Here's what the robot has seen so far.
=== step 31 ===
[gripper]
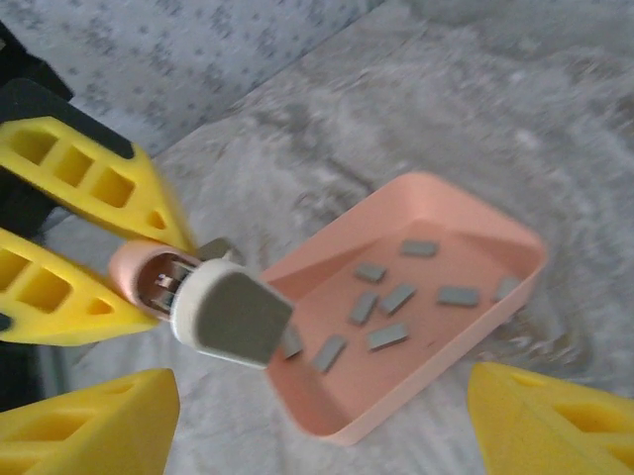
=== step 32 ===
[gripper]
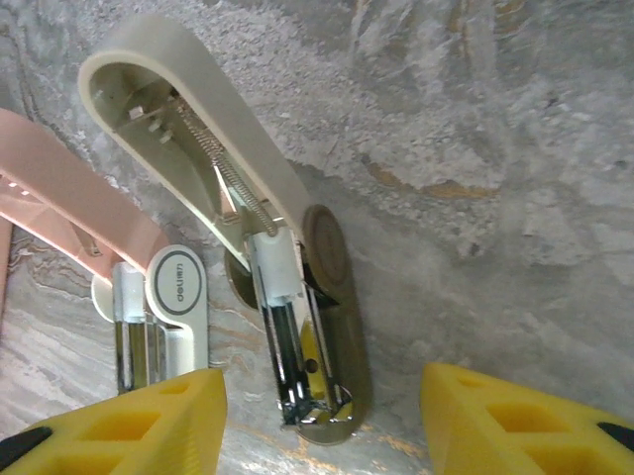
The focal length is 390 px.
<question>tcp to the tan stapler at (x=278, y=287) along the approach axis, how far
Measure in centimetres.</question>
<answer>1.8 cm.</answer>
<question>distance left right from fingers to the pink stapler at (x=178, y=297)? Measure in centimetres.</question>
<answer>Left: 4.6 cm.</answer>
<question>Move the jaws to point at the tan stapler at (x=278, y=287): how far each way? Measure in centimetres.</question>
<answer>Left: 1.2 cm, up: 1.6 cm.</answer>
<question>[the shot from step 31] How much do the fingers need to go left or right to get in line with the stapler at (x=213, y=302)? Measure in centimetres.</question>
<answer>Left: 3.0 cm.</answer>
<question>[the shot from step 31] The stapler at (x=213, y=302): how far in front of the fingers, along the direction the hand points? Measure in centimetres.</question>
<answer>1.9 cm.</answer>
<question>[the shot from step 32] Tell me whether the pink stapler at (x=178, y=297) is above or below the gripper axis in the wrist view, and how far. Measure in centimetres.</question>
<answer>Up: 0.1 cm.</answer>
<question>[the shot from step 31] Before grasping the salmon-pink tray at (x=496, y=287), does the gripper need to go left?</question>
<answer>No.</answer>
